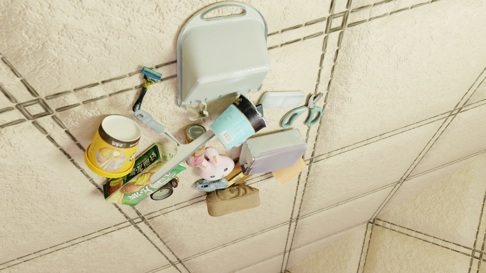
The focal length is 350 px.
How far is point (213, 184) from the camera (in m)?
1.215
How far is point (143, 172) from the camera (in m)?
1.006
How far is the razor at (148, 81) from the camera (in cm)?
78.8
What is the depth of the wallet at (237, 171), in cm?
125.7
